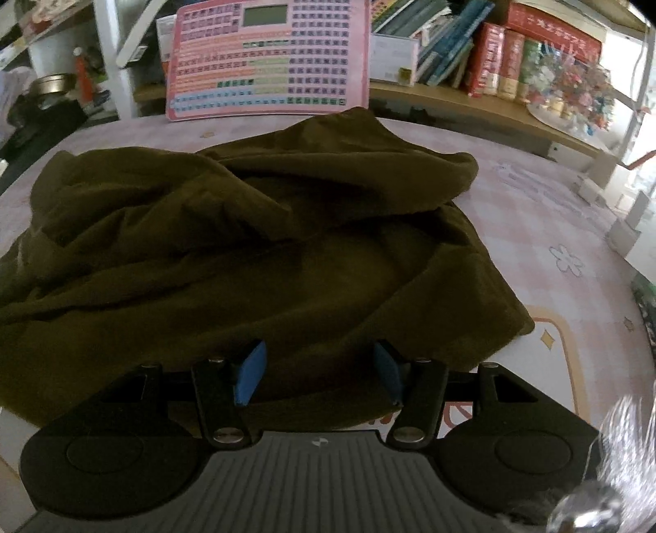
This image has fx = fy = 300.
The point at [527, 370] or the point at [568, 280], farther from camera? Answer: The point at [568, 280] sits farther back.
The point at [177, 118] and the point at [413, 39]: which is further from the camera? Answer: The point at [177, 118] lies farther out.
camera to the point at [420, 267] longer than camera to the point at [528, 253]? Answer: No.
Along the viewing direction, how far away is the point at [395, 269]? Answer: 188 mm from the camera.
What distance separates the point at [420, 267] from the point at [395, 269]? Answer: Looks like 16 mm.
